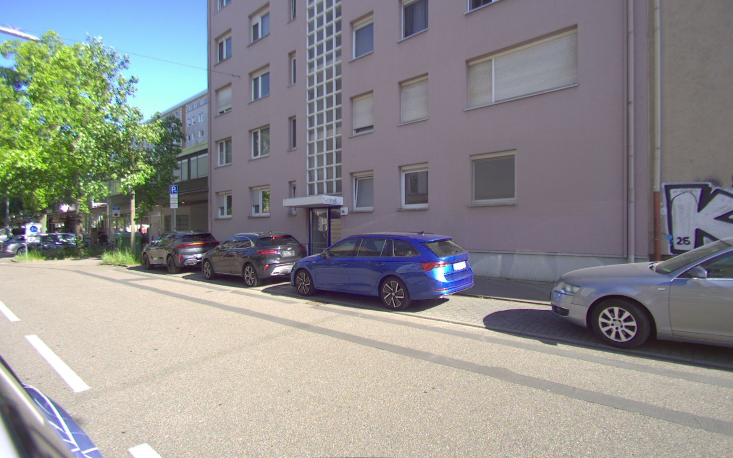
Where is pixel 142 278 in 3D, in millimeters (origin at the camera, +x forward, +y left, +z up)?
(13434, 7686, -1735)

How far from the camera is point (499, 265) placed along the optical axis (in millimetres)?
10470

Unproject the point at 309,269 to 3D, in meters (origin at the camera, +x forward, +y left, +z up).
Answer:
(8.97, 1.22, -0.96)

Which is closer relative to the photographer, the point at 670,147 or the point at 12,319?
the point at 12,319

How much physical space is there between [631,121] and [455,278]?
543 centimetres

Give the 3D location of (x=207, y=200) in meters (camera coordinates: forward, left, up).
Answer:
(25.44, 10.23, 1.76)

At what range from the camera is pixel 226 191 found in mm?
20205

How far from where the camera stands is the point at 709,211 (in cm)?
765

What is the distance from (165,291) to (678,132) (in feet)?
40.8

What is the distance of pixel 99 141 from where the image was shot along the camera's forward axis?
19112mm

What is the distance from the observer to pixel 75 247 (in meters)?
23.3

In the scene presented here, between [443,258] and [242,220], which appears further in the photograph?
[242,220]

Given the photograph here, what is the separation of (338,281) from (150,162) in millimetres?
17553

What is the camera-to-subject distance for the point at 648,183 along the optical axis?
8.24 m

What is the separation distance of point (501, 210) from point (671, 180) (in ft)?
11.9

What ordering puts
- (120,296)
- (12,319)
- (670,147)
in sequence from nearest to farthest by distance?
(12,319) → (670,147) → (120,296)

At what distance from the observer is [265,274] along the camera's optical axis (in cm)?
1033

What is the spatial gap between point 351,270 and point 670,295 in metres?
5.21

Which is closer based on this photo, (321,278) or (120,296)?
(321,278)

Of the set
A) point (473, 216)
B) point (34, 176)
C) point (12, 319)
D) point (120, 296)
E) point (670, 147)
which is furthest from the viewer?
point (34, 176)

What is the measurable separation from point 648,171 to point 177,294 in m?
11.2

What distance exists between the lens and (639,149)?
8.35m

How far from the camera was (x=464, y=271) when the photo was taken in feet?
24.3
